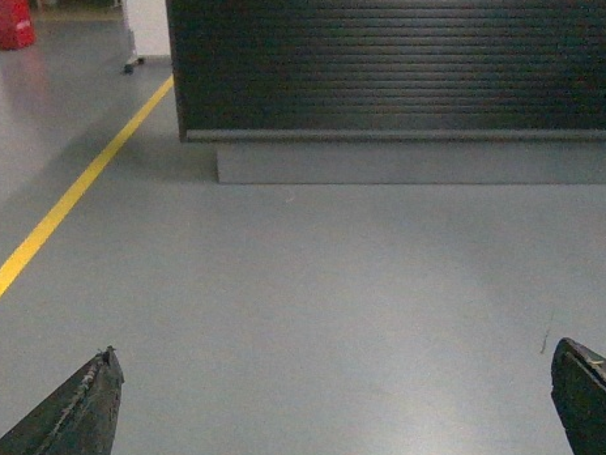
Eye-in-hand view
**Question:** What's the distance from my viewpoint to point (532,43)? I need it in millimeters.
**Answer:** roughly 1424 mm

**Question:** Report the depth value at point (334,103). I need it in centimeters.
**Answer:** roughly 155 cm

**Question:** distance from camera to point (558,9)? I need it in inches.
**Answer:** roughly 54 in

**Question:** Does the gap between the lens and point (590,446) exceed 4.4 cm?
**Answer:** yes

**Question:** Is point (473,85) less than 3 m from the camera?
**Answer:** yes

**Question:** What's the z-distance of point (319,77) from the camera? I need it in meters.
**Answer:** roughly 1.51 m

